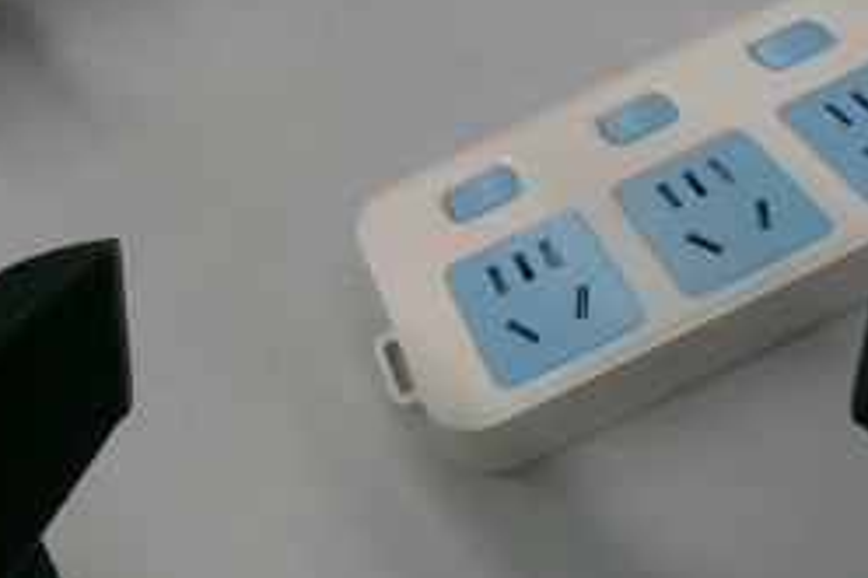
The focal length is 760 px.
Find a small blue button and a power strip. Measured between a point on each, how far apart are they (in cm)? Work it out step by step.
Small blue button: at (803, 40), depth ≈ 18.3 cm
Power strip: at (621, 246), depth ≈ 16.4 cm
Gap across the image ≈ 7.0 cm
Depth gap = 18.3 - 16.4 = 1.9 cm
Total distance = sqrt(gap across the image^2 + depth gap^2) = sqrt(7.0^2 + 1.9^2) = 7.3 cm
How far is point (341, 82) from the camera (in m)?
0.271
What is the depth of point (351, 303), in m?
0.213
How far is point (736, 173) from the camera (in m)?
0.166
